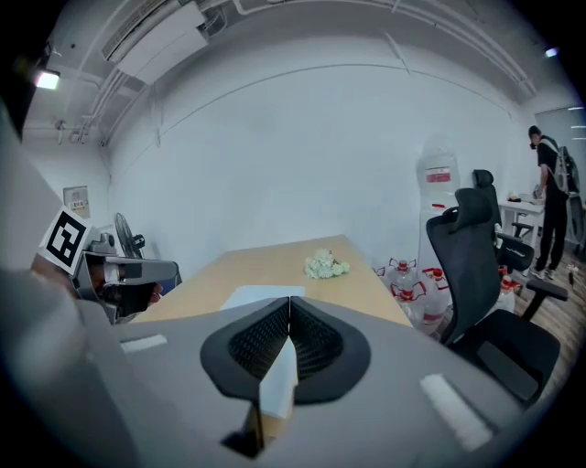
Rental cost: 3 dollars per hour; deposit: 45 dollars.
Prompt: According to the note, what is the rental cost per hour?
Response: 3 dollars per hour

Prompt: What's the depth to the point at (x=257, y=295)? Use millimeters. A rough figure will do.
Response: 427 millimeters

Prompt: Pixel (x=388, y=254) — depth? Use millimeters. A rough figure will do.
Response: 982 millimeters

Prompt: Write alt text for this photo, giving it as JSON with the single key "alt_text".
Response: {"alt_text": "Fisheye view past a black gripper toward a wooden table, with a black office chair and a standing person on the right."}

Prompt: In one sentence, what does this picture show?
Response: A wide-angle view of an indoor room shows a dark gripper in front of a wooden table, with an office chair, large clear plastic bottles and a person with a backpack to the right.

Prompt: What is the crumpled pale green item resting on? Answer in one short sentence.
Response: It is resting on the light wooden table.

